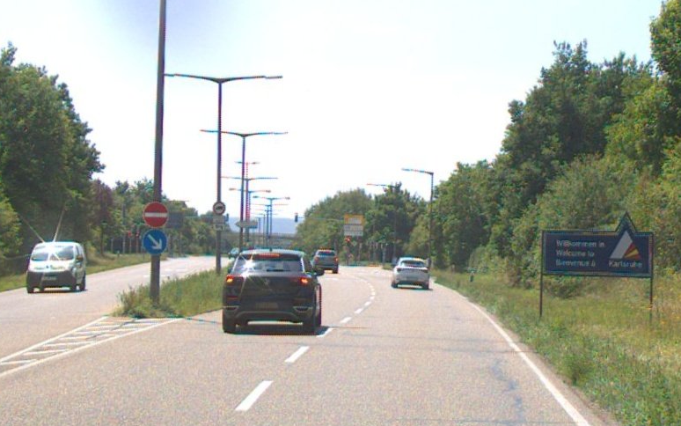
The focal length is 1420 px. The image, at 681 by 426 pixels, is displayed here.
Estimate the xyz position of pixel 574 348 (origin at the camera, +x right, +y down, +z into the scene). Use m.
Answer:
(3.50, 1.92, 20.98)

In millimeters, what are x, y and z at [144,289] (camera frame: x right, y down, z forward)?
(-5281, 1960, 38794)

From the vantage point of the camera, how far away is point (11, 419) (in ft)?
42.9

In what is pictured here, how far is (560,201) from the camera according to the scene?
61.1 metres

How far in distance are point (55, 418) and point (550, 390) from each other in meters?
5.86

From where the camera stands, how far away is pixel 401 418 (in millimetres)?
13183

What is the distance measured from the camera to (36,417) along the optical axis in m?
13.2

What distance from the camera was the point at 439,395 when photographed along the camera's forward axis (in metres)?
15.3

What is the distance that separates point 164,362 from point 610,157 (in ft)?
190

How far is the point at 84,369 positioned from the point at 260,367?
2.26 metres

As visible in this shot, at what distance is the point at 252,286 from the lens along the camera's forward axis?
86.1 ft

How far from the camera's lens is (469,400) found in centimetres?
1491

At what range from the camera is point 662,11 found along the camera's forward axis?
178ft

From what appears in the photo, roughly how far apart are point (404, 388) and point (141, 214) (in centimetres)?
1833

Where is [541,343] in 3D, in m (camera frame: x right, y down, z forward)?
(3.31, 2.04, 23.20)

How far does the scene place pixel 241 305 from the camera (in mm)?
26096

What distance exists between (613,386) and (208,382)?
4.70 meters

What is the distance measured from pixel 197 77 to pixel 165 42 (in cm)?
3095
